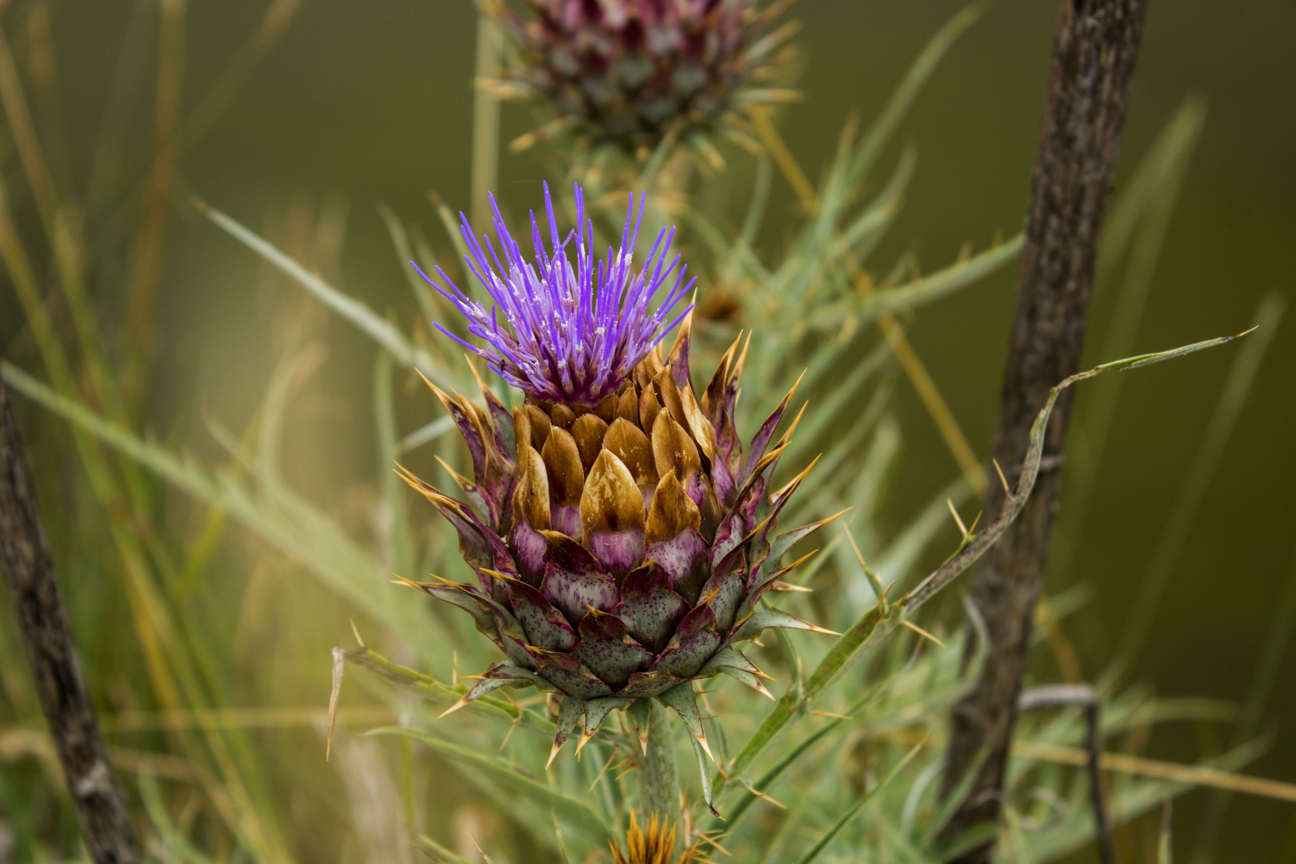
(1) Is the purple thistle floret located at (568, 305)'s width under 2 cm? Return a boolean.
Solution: false
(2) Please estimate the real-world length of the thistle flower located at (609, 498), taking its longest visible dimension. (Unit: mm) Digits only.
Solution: 89
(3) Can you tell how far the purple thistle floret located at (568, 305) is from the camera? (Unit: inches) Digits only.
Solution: 8.2
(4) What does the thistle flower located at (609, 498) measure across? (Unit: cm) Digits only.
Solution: 5.0
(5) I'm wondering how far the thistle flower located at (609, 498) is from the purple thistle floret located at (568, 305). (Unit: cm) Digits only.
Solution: 2.8
